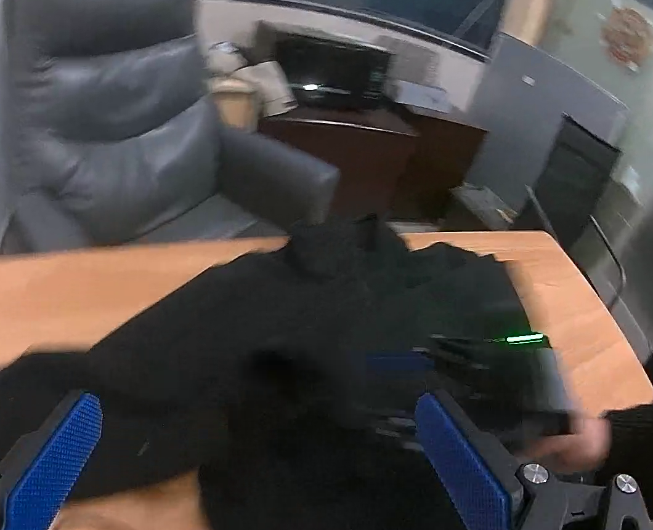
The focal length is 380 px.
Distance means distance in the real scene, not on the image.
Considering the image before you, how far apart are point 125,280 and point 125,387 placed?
0.153m

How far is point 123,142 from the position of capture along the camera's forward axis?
0.795 m

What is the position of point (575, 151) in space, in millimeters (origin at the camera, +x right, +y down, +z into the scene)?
(1087, -488, 1335)

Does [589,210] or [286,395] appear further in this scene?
[589,210]

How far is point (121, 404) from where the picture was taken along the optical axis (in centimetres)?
30.1

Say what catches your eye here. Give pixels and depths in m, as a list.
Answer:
- grey leather armchair [117,111]: 0.741 m
- black sweater [308,321]: 0.436 m
- monitor [332,74]: 1.367 m
- wooden table [0,296]: 0.338 m

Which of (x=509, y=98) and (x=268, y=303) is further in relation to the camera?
(x=509, y=98)

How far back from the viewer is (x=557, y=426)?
0.183m

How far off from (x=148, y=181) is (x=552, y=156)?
1484 millimetres

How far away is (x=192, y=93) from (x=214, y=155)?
193 mm

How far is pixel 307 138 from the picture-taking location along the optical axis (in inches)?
53.70

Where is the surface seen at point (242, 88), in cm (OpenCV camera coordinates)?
(-26.6, -60.7, 118.5)

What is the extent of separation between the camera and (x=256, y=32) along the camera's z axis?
1.334 meters

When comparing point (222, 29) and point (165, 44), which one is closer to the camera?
point (165, 44)

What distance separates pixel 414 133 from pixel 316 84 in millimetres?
474

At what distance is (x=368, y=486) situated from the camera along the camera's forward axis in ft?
1.025

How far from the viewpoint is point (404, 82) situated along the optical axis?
1.593 m

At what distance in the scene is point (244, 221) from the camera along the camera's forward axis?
1038 millimetres
